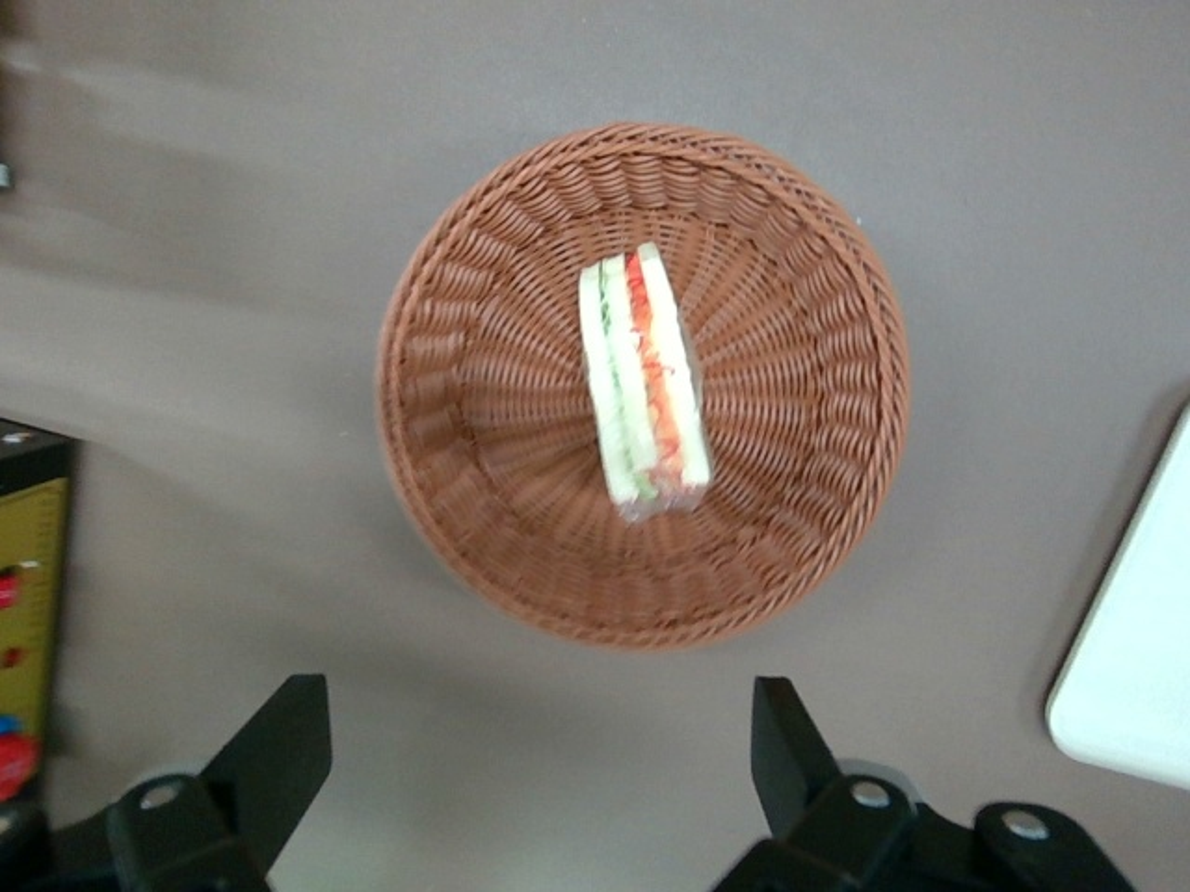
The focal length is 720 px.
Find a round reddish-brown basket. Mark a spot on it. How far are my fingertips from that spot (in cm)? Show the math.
Where the fingertips would meet: pixel (546, 686), depth ≈ 16.3 cm
Round reddish-brown basket: pixel (783, 288), depth ≈ 42.0 cm
Ahead = object depth - fingertip depth = 42.0 - 16.3 = 25.7 cm
Right of the fingertips ≈ 11.9 cm
Down from the fingertips ≈ -15.0 cm
Distance = √(ahead² + right² + down²) = √(25.7² + 11.9² + (-15.0)²) = 32.0 cm
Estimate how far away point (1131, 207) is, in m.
0.414
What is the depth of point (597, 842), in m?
0.530
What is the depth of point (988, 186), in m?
0.415
